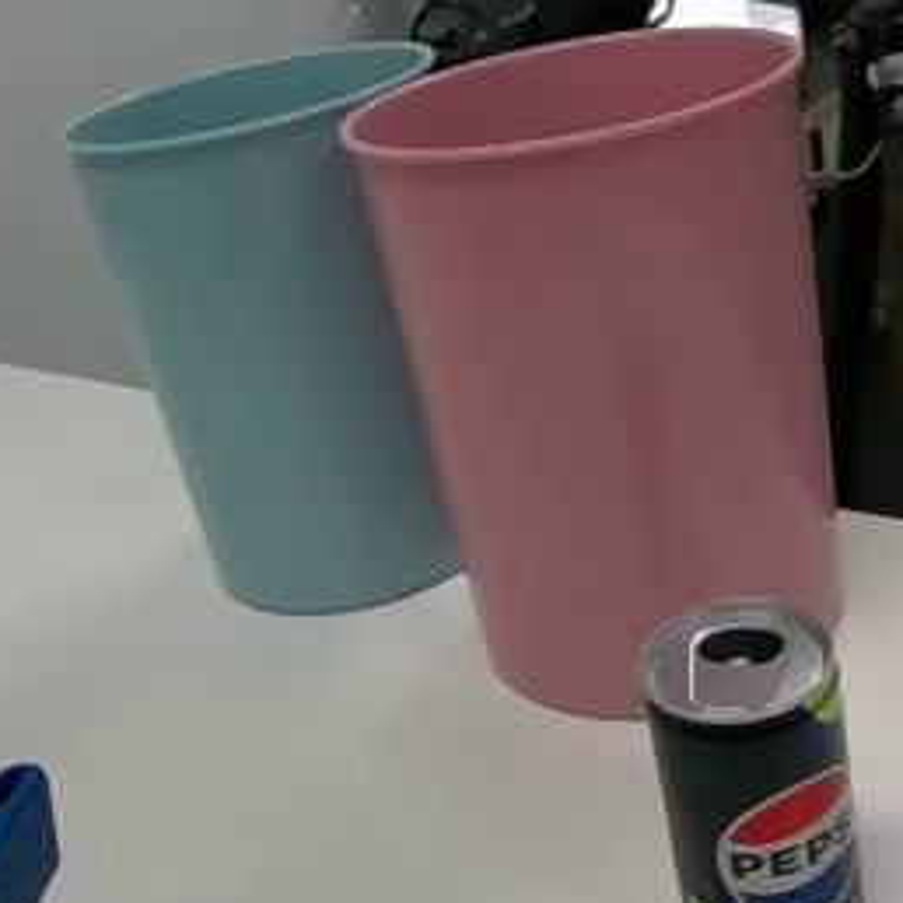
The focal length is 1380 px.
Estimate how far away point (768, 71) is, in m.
0.494
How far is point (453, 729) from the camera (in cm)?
52.3
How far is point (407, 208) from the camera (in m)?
0.444
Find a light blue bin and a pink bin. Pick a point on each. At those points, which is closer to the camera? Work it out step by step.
Light blue bin: pixel (271, 341), depth ≈ 55.7 cm
Pink bin: pixel (614, 341), depth ≈ 44.1 cm
Depths: 44.1 < 55.7
Closer to the camera: pink bin
